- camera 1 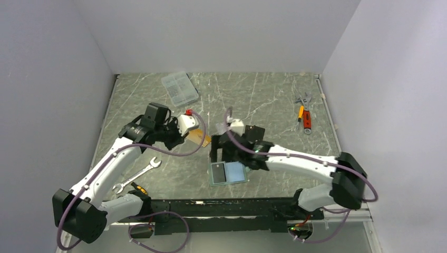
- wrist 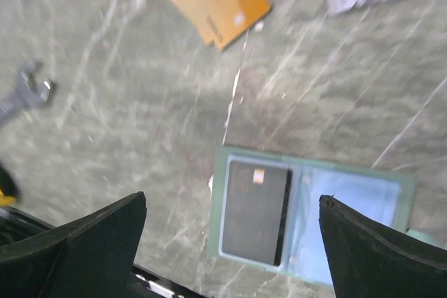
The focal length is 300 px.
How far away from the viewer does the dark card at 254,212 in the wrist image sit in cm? 26.2 cm
